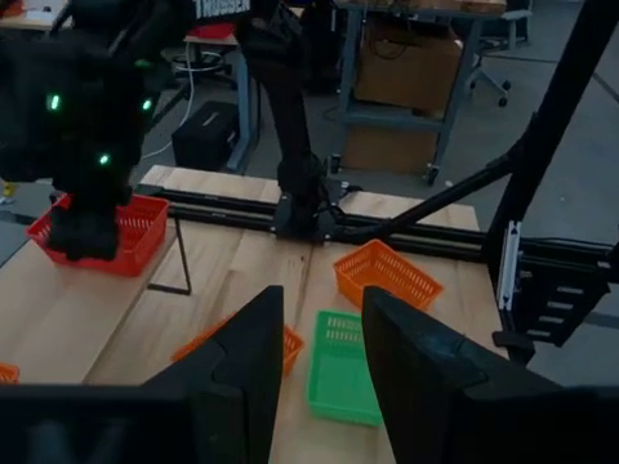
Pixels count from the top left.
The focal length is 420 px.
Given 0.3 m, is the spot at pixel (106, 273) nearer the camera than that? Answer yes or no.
no

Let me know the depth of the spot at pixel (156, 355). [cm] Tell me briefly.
The range from the camera to the spot at pixel (156, 355) is 61.8 cm.

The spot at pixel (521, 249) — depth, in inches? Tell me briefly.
The camera is separated from the spot at pixel (521, 249) by 32.3 in.

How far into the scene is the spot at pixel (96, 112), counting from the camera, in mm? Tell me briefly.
The camera sees the spot at pixel (96, 112) at a depth of 315 mm.

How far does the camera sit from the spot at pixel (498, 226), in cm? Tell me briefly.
The camera is separated from the spot at pixel (498, 226) by 77.7 cm.

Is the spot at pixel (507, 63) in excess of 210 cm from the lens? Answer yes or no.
yes

